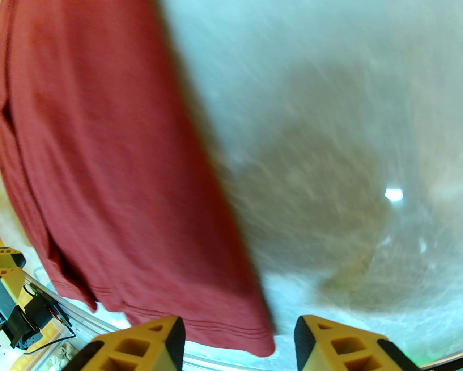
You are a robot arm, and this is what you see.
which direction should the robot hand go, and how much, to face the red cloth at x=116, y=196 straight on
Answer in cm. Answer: 5.7 cm left, then 3.7 cm up
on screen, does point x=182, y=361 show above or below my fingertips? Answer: below
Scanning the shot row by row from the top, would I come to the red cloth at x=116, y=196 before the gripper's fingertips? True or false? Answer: true
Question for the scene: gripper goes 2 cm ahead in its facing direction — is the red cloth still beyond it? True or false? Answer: true
